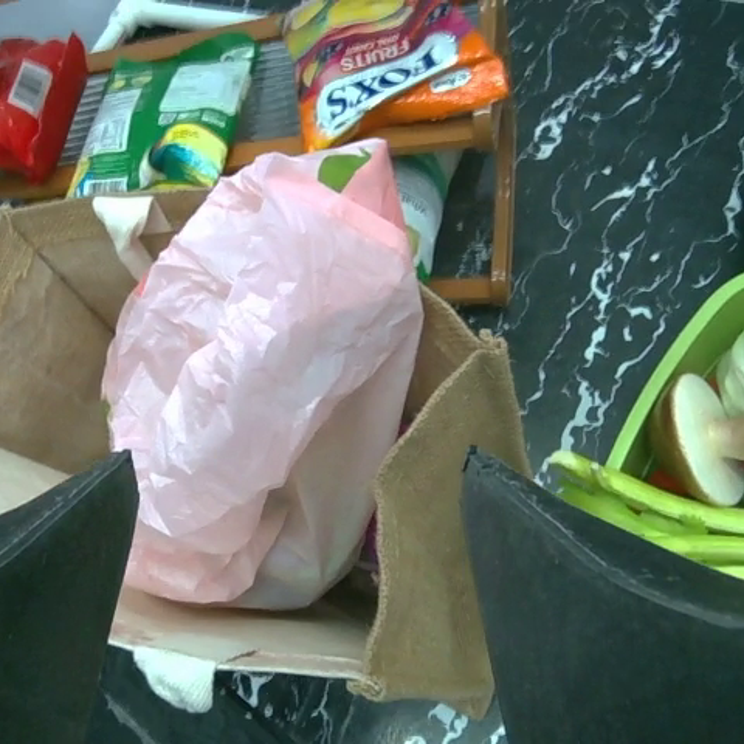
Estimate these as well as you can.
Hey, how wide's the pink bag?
12.3 cm
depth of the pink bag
22.5 cm
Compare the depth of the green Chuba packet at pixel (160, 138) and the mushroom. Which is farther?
The green Chuba packet
